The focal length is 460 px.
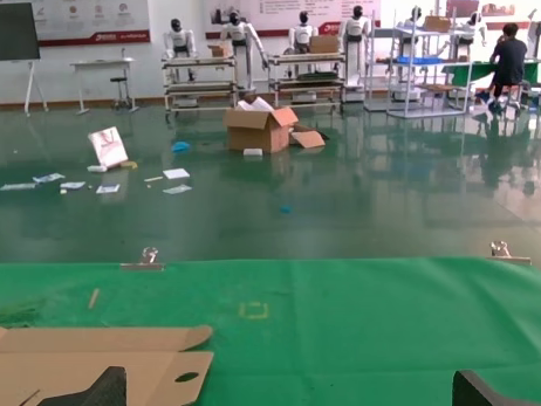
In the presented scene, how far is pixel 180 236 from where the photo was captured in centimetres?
294.9

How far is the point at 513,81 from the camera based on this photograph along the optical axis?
5543 millimetres

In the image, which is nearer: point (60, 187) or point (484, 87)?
point (60, 187)

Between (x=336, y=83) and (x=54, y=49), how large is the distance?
4.230 meters

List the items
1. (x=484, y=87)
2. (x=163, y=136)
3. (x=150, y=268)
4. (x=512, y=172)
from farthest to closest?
(x=484, y=87), (x=163, y=136), (x=512, y=172), (x=150, y=268)

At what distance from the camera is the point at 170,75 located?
21.418 ft

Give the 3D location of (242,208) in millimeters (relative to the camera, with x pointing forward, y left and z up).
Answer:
(3383, 203, -41)

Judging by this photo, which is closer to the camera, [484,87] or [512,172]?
[512,172]

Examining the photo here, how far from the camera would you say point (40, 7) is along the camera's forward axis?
6.416 metres

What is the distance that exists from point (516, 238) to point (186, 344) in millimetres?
2923

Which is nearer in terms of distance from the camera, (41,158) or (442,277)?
(442,277)

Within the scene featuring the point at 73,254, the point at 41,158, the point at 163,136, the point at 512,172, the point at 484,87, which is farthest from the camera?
the point at 484,87

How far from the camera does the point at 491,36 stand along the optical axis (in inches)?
250.39

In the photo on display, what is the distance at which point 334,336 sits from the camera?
0.575 m

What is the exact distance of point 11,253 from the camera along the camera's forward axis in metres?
2.744

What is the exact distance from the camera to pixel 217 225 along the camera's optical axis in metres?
3.109

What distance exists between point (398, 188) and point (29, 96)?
19.092 ft

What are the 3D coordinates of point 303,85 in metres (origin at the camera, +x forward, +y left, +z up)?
(6.437, -0.469, 1.655)

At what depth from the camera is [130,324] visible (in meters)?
0.610

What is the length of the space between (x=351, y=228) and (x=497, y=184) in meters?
1.609

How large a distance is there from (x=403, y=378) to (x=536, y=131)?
5775 millimetres

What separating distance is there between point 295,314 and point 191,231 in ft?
8.095

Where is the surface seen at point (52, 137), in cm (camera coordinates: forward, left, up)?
(536.8, 260.0, 78.0)
